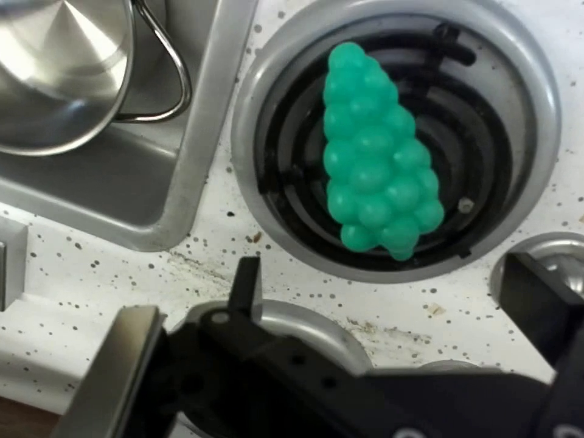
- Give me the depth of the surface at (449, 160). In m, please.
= 0.172
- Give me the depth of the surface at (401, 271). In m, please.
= 0.205
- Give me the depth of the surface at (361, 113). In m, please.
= 0.141
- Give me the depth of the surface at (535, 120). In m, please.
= 0.164
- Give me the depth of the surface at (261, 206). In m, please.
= 0.205
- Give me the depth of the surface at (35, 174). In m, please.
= 0.229
